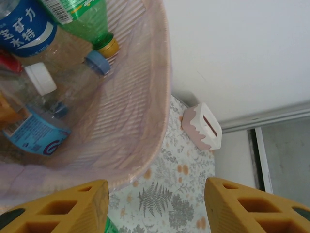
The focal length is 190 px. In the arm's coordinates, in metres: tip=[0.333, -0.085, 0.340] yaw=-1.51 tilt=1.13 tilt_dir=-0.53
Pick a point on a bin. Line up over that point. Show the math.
Bin: pixel (146, 122)
Going straight down, the gripper lands at: (117, 190)
Error right in the picture: about 0.042 m
Error up in the picture: about 0.061 m
Picture right, in the arm's axes = (cos(yaw), sin(yaw)) = (cos(-1.51), sin(-1.51)) = (0.061, -0.998)
Picture up, in the arm's axes = (-sin(yaw), cos(yaw)) = (0.998, 0.061)
Move = error right * picture right + error up * picture up = 0.042 * (0.061, -0.998) + 0.061 * (0.998, 0.061) = (0.063, -0.038) m
Target = tip + move = (0.333, -0.085) + (0.063, -0.038) = (0.396, -0.123) m
Distance to move = sqrt(0.063^2 + (-0.038)^2) = 0.074 m
Lined up to begin with (within 0.02 m)? 0.074 >= 0.02, so no
